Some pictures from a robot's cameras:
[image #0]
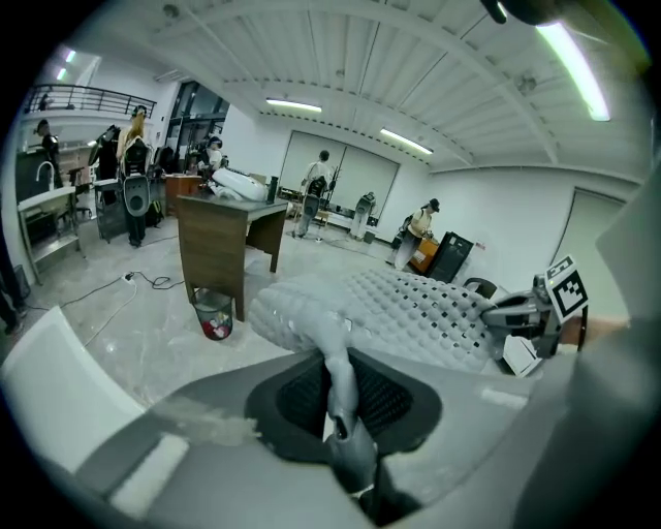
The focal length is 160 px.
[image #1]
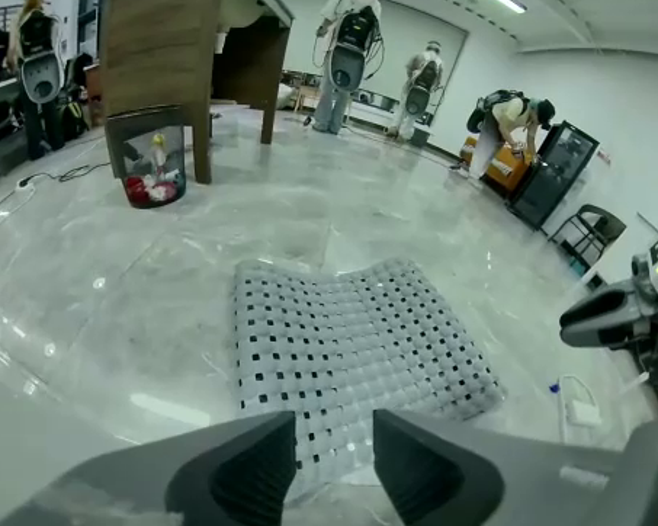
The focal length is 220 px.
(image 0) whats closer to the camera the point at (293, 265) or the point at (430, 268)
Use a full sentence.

The nearer to the camera, of the point at (293, 265) and the point at (430, 268), is the point at (293, 265).

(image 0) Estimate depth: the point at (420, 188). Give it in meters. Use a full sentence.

The point at (420, 188) has a depth from the camera of 4.11 m.

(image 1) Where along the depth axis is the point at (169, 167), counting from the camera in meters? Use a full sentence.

Relative to the camera, the point at (169, 167) sits at a depth of 0.55 m.

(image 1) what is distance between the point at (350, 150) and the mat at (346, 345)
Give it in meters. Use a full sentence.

The distance from the point at (350, 150) to the mat at (346, 345) is 1.63 m.

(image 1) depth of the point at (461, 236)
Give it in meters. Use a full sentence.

The distance between the camera and the point at (461, 236) comes out to 0.86 m.

